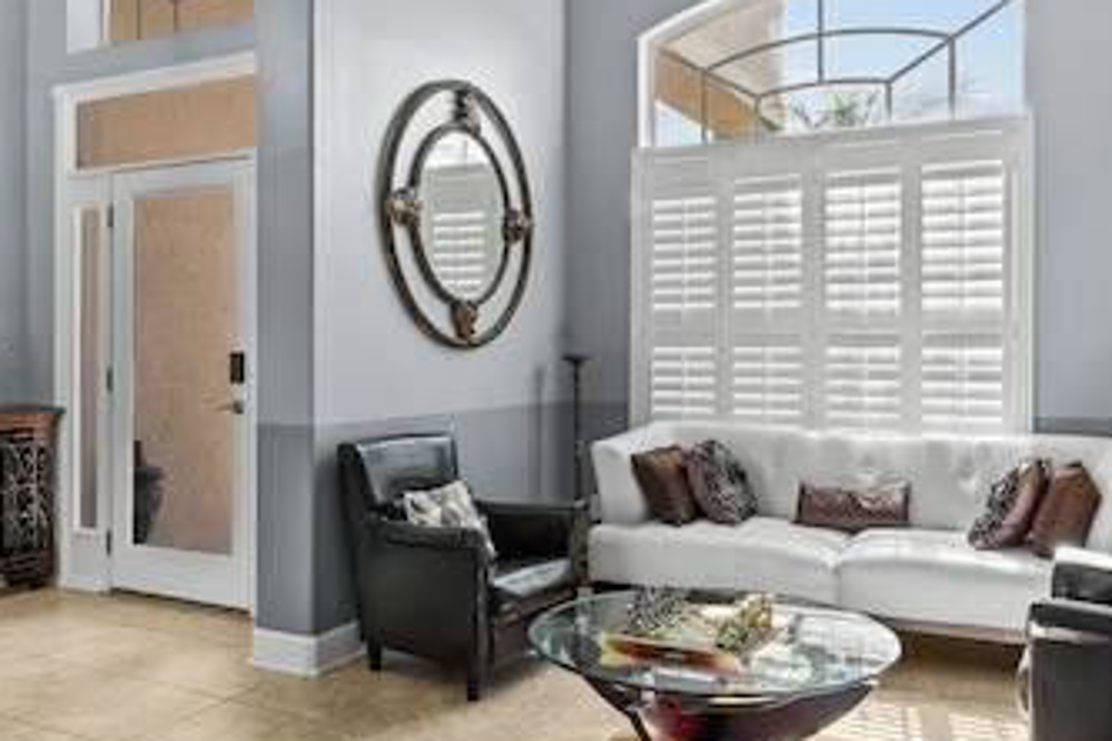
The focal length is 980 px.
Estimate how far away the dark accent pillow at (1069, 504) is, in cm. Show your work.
Edge pixels: (1081, 462), (1045, 558)
True span ~ 41.4 cm
Span in the image = sqrt((1081 - 1045)**2 + (558 - 462)**2) = 103 px
Distance from the camera = focal length * true span / span in the image = 980 * 41.4 / 103 = 393.9 cm
